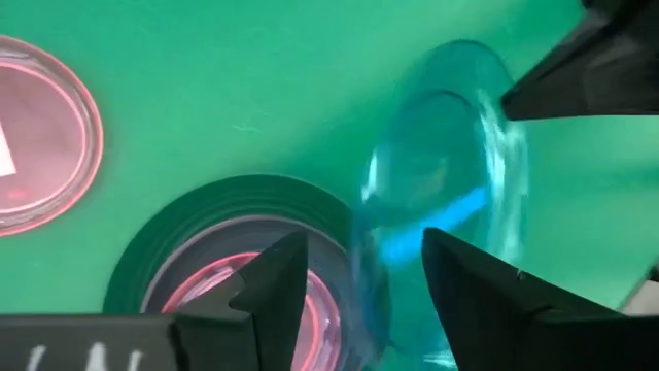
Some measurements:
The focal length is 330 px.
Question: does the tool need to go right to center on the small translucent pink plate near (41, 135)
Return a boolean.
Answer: false

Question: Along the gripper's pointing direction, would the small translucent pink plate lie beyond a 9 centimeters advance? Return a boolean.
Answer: true

